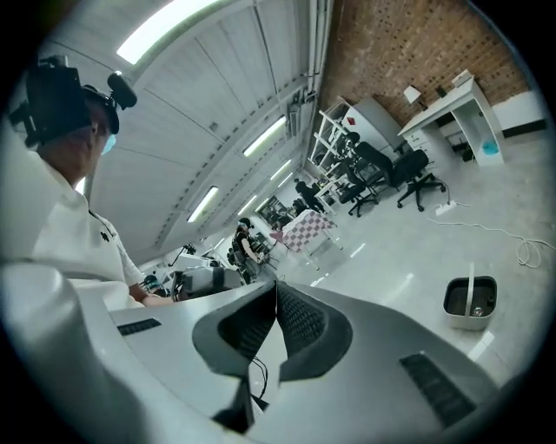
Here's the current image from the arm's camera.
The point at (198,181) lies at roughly 2.53 metres from the camera.
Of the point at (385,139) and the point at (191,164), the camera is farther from the point at (191,164).
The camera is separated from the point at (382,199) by 1.97 metres.
